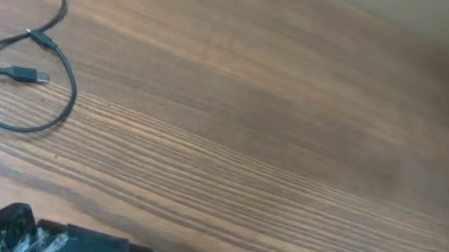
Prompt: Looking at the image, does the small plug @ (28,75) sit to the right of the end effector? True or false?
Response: false

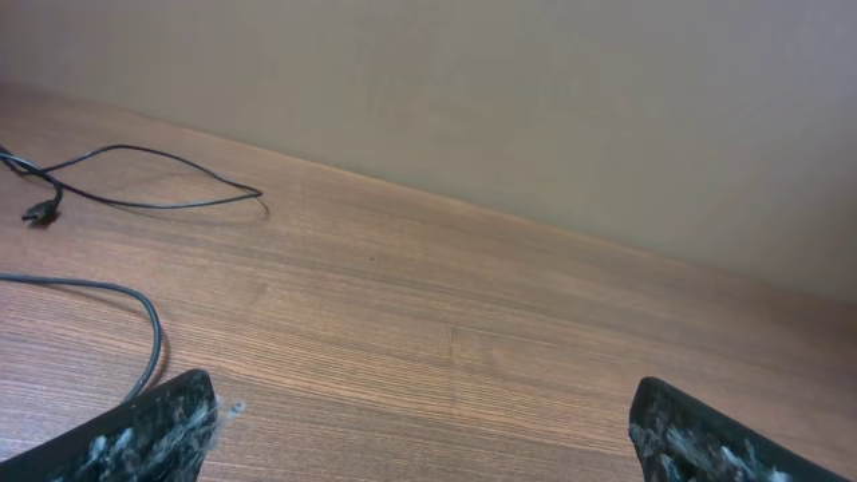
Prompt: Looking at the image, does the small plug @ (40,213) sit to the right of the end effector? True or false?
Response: false

